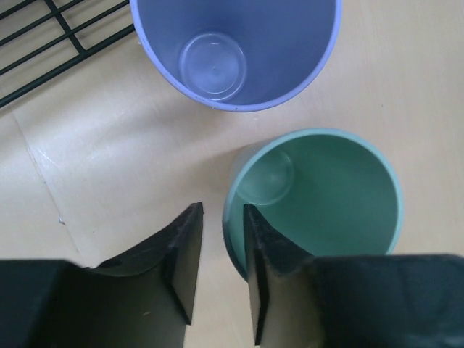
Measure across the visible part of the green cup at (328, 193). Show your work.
Physical span ≈ 8.3 cm
Endpoints: (223, 212), (398, 182)
Apparent span = √((398 − 223)² + (212 − 182)²) = 178 px
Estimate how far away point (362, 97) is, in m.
0.254
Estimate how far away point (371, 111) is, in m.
0.258
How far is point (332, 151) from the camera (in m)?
0.162
